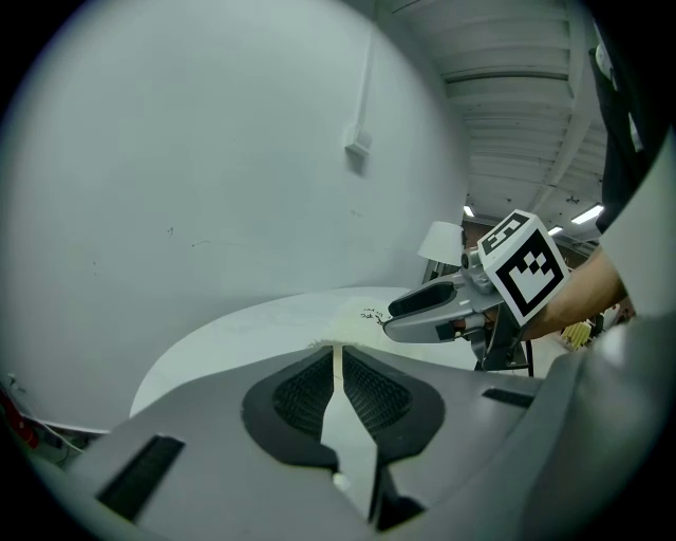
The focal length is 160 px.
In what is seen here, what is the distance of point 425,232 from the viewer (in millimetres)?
1056

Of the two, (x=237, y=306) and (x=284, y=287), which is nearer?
(x=237, y=306)

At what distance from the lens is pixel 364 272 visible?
29.48 inches

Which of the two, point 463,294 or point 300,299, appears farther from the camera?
point 300,299

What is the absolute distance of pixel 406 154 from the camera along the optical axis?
0.69 meters

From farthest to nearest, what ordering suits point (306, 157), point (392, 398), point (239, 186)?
point (306, 157)
point (239, 186)
point (392, 398)

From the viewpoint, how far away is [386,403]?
6.2 cm

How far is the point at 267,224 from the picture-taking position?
16.62 inches

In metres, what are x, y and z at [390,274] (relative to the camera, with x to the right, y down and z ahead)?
(0.301, 0.025, 0.905)

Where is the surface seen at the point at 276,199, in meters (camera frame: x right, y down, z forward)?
(-0.178, -0.202, 0.413)

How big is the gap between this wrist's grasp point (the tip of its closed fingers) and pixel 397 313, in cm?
13.2

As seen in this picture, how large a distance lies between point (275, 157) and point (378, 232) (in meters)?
0.53

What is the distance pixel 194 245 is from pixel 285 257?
258 mm

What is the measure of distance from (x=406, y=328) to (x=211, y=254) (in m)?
0.46

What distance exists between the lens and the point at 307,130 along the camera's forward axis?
390 millimetres

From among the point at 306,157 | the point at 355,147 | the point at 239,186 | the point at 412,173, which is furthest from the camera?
the point at 412,173

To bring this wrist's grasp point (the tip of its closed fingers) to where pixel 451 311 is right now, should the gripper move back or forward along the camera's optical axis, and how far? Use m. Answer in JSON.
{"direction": "forward", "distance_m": 0.021}

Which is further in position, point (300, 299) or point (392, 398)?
point (300, 299)

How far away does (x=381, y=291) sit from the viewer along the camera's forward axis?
28.33 inches

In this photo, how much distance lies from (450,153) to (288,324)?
1.73m

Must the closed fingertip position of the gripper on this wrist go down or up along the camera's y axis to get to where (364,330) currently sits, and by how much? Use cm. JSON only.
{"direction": "down", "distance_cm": 7.6}

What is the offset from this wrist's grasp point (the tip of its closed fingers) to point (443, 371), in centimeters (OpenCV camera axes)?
(4.0, -0.7, -5.2)

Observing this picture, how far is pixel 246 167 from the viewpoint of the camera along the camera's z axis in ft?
1.10

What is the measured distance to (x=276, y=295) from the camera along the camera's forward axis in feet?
1.65

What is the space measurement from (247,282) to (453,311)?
0.48 meters

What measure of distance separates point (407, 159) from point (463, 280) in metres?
0.84

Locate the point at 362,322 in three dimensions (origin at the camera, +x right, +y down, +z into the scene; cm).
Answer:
(5.4, 12.0, 34.8)
